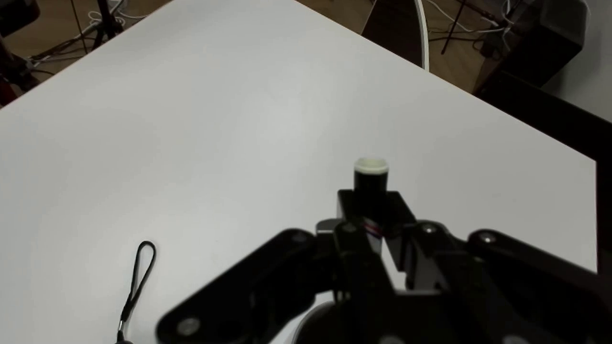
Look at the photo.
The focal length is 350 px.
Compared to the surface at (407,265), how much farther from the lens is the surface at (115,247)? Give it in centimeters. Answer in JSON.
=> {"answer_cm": 24.1}
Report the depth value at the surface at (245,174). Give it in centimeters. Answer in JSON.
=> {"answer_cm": 46.1}
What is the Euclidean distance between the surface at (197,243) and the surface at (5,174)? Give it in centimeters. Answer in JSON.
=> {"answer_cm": 22.3}
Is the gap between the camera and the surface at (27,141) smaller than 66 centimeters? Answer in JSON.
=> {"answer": true}
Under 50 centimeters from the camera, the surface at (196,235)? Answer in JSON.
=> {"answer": true}
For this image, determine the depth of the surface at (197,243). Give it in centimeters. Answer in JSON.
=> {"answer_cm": 40.0}
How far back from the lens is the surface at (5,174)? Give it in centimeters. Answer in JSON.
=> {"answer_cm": 38.9}
